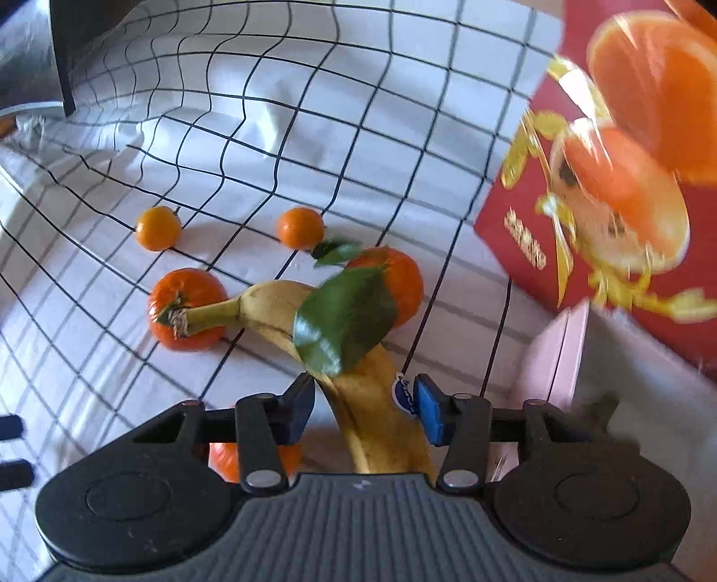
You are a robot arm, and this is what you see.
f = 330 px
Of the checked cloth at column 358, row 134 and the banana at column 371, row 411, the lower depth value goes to the banana.
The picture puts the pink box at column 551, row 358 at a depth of 0.145m.
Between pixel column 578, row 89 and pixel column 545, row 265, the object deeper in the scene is pixel column 545, row 265.
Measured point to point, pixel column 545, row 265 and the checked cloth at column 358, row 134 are 0.151m apart.
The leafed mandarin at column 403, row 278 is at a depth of 0.170m.
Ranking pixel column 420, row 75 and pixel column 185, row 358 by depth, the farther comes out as pixel column 420, row 75.
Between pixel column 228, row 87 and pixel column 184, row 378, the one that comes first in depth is pixel column 184, row 378.
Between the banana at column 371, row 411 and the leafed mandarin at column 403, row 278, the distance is 0.078m.
